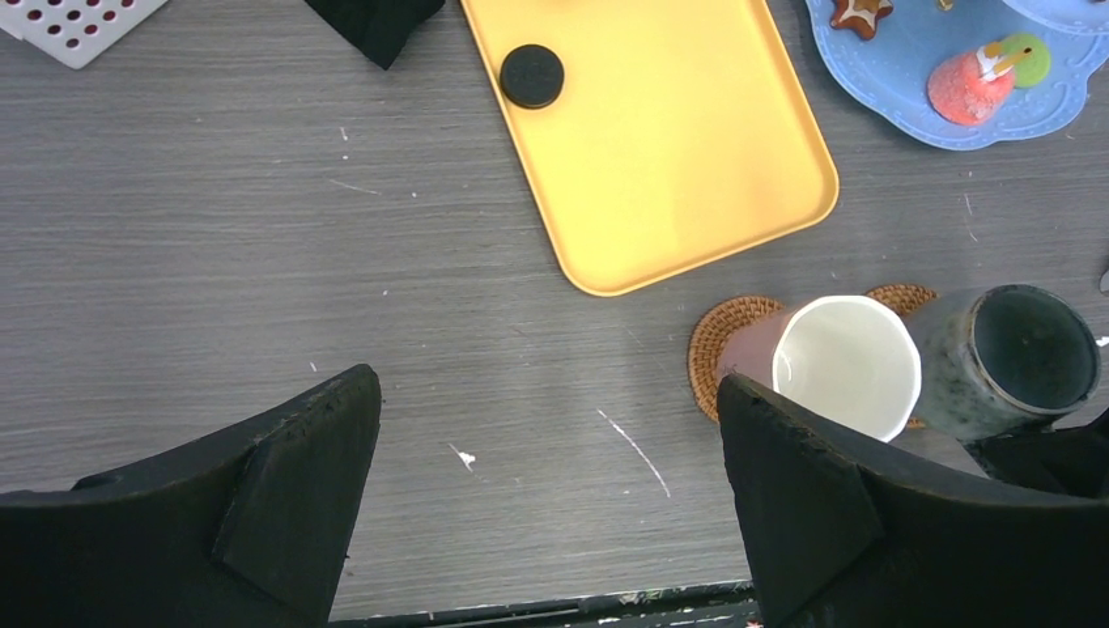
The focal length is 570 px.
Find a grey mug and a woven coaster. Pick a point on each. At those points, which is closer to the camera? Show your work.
Grey mug: at (1010, 360), depth ≈ 33.2 cm
Woven coaster: at (740, 310), depth ≈ 41.0 cm
Comparison: 33.2 < 41.0
Answer: grey mug
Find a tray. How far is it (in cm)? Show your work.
Pixel: (679, 169)
Edge pixels: (520, 155), (786, 58)
Span in the image = √((786 - 520)² + (155 - 58)²) = 283 px
Real span ≈ 21.9 cm
Distance = focal length × real span / span in the image = 570 × 21.9 / 283 = 44.1 cm
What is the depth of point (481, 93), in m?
0.413
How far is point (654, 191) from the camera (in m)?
0.416
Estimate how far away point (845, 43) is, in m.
0.439
